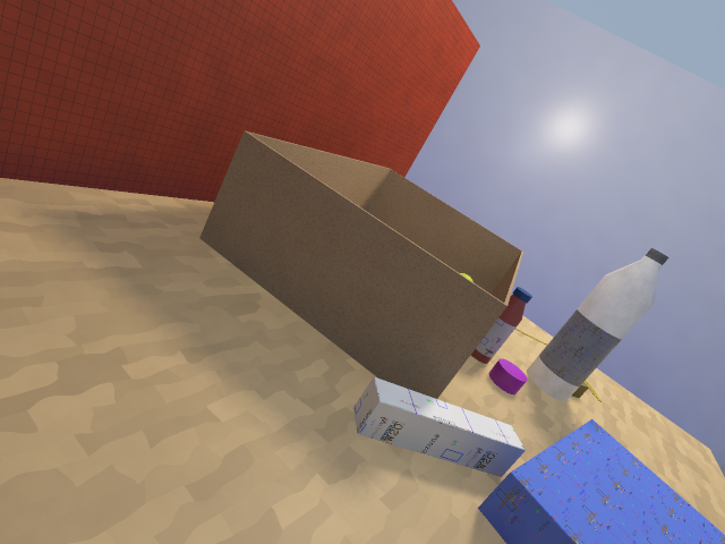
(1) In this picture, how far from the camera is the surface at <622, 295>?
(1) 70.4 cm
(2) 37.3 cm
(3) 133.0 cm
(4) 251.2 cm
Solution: (1) 70.4 cm
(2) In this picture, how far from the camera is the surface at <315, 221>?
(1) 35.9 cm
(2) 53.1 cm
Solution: (2) 53.1 cm
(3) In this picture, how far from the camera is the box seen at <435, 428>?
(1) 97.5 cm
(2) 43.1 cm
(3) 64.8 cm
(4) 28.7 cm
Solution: (2) 43.1 cm
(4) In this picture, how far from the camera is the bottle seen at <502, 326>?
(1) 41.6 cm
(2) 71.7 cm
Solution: (2) 71.7 cm
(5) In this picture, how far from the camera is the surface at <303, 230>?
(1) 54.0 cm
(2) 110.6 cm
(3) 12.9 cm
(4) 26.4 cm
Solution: (1) 54.0 cm
